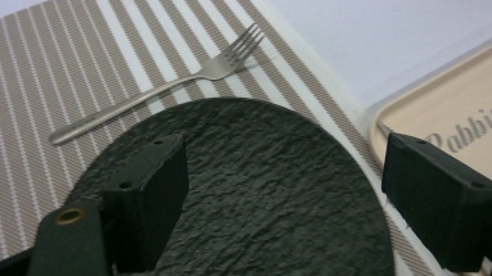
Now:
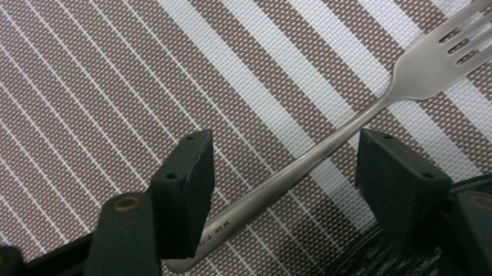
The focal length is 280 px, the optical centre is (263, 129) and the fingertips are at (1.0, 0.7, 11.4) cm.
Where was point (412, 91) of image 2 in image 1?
[209, 75]
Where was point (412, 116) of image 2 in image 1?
[207, 86]
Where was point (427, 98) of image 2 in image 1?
[215, 79]
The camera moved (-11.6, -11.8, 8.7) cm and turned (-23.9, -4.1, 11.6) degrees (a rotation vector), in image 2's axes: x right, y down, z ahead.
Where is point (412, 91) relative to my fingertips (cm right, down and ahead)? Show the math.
In image 1: (209, 75)
Lens distortion: small
Without the rotation = (209, 75) rotated by (23.9, 4.1, -11.6) degrees = (197, -50)
Shift in x = 197 - 412 = -215 px
Pixels from centre = 197 - 263 = -66 px
Depth = (focal length × move right - pixels from centre × move ahead) / shift = (280 × (-11.6) - (-66) × 8.7) / (-215) = (-3248 - (-574.2)) / (-215) = -2673.8 / (-215) = 12.4 cm
Right of the camera = (x - centre x) × depth / focal length = (412 - 263) × 12.4 / 280 = 6.6 cm
Down from the camera = (y - centre y) × depth / focal length = (91 - 129) × 12.4 / 280 = -1.7 cm
From the fingertips = (right, down, depth) - fingertips = (6.6, -1.7, 12.4) - (1.0, 0.7, 11.4) = (5.6, -2.4, 1.0) cm
Between the fingers? no
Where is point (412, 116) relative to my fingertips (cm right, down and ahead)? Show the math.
In image 1: (207, 86)
Lens distortion: small
Without the rotation = (207, 86) rotated by (23.9, 4.1, -11.6) degrees = (199, -35)
Shift in x = 199 - 412 = -213 px
Pixels from centre = 199 - 263 = -64 px
Depth = (focal length × move right - pixels from centre × move ahead) / shift = (280 × (-11.6) - (-64) × 8.7) / (-213) = (-3248 - (-556.8)) / (-213) = -2691.2 / (-213) = 12.6 cm
Right of the camera = (x - centre x) × depth / focal length = (412 - 263) × 12.6 / 280 = 6.7 cm
Down from the camera = (y - centre y) × depth / focal length = (116 - 129) × 12.6 / 280 = -0.6 cm
From the fingertips = (right, down, depth) - fingertips = (6.7, -0.6, 12.6) - (1.0, 0.7, 11.4) = (5.7, -1.3, 1.2) cm
Between the fingers? no
